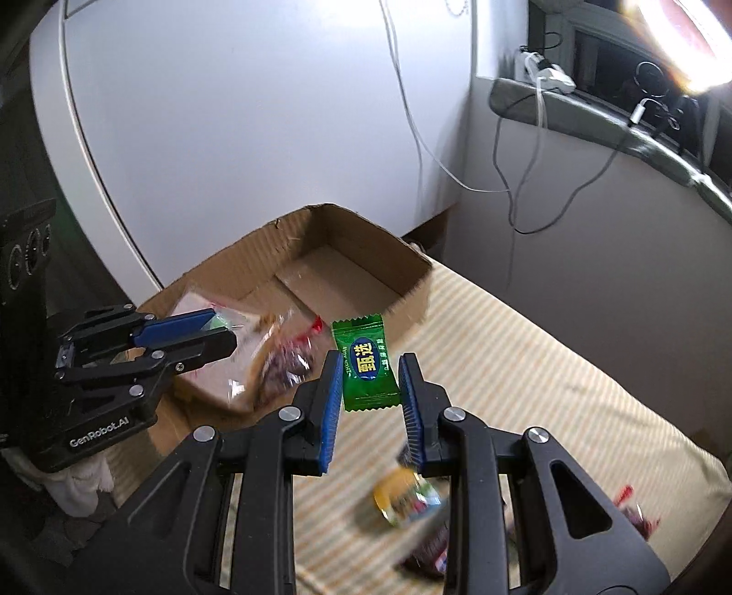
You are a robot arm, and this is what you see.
<question>Is it the spot at (297, 198) or the spot at (212, 411) that's closer to the camera?
A) the spot at (212, 411)
B) the spot at (297, 198)</question>
<answer>A) the spot at (212, 411)</answer>
<question>Is it the spot at (354, 308) or the spot at (569, 144) that's closer to the camera?
A) the spot at (569, 144)
B) the spot at (354, 308)</question>
<answer>B) the spot at (354, 308)</answer>
<question>Is it the spot at (563, 395) or the spot at (319, 158) that's closer to the camera?
A) the spot at (563, 395)
B) the spot at (319, 158)</question>
<answer>A) the spot at (563, 395)</answer>
<question>Any idea how far the spot at (212, 411) is from the spot at (569, 144)?
A) 62.2 centimetres
B) 28.1 centimetres
C) 92.4 centimetres
D) 41.8 centimetres</question>
<answer>A) 62.2 centimetres</answer>
<question>I'd like the distance from the camera to the spot at (403, 433).
A) 19.3 centimetres
B) 37.6 centimetres
C) 73.2 centimetres</question>
<answer>A) 19.3 centimetres</answer>
